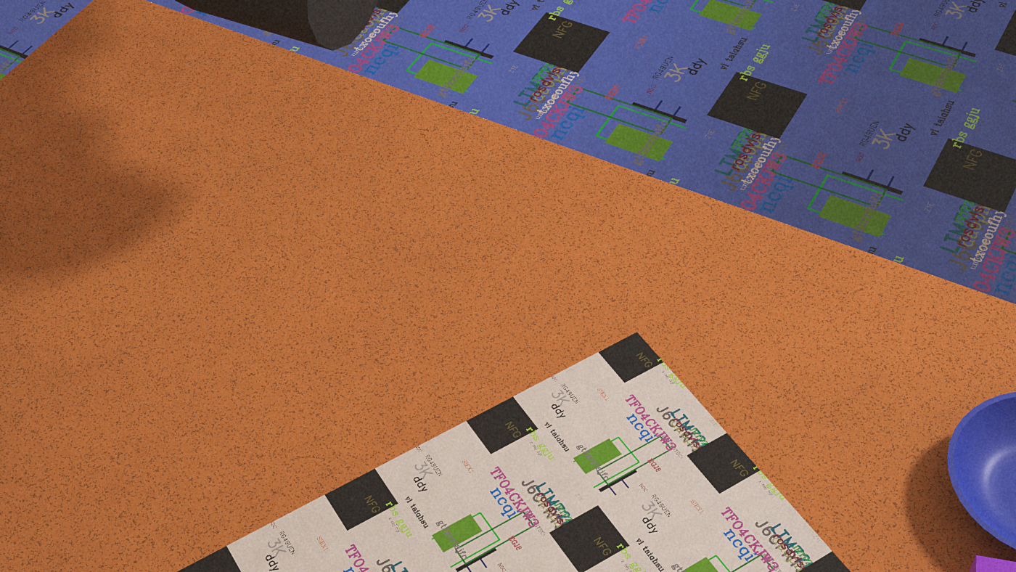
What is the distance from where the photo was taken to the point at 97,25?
38.99 inches

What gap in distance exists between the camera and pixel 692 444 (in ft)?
2.421

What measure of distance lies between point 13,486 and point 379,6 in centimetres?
155.6

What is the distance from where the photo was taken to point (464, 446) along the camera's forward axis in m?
0.743

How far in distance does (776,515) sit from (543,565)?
11.8 centimetres

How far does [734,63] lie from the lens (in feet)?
6.813

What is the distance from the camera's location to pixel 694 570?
0.690 metres

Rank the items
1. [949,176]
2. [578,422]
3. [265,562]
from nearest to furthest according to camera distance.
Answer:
1. [265,562]
2. [578,422]
3. [949,176]

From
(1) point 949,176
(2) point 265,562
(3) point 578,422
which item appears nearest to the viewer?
(2) point 265,562

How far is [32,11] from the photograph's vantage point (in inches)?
88.01

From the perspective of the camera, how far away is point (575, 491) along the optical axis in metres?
0.722

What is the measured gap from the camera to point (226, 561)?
705 mm

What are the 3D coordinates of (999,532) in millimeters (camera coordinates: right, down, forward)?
(233, 117, 682)

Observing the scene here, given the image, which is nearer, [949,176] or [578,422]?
[578,422]

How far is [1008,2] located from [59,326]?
1.719 m

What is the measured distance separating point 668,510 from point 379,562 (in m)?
0.145

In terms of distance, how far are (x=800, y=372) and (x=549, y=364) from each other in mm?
134

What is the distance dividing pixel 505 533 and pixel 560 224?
21.1 centimetres

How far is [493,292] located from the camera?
2.665 ft

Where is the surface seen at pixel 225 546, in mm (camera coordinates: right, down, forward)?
(-140, 129, 711)

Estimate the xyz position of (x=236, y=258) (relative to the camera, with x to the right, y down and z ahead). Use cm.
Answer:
(-15.8, -1.6, 83.9)

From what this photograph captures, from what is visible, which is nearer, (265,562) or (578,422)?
(265,562)

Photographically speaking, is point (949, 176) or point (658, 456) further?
point (949, 176)
